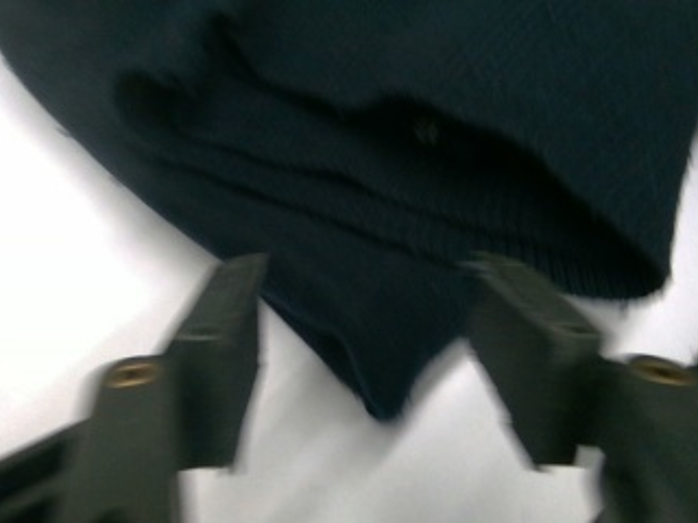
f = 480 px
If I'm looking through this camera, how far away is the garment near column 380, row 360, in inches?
roughly 4.7 inches
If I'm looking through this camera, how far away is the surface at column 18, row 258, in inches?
roughly 6.0 inches
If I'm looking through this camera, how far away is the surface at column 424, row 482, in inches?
roughly 5.1 inches
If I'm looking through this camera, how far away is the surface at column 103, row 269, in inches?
roughly 6.0 inches
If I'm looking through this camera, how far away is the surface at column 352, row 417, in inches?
roughly 5.3 inches
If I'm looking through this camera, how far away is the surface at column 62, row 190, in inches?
roughly 6.6 inches
